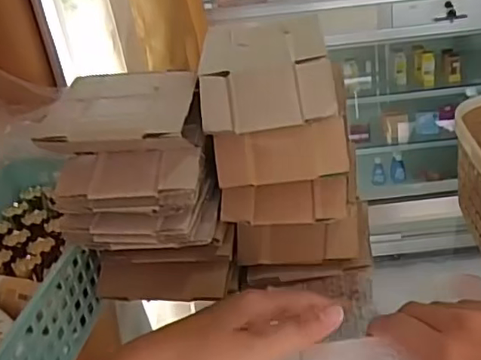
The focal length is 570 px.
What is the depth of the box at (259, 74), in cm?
45.4
